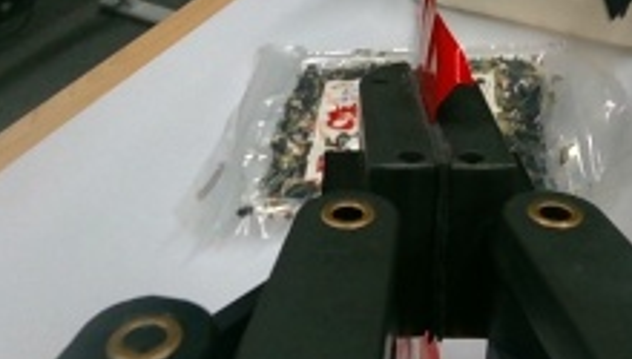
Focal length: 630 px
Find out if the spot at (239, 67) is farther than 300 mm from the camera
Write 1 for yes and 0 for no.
1
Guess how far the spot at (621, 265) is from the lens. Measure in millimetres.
66 mm
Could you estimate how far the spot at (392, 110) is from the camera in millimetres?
105 mm
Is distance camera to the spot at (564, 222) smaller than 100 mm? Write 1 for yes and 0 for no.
1
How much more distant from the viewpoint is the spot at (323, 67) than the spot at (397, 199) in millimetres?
381 mm
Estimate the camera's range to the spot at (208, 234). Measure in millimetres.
393 mm
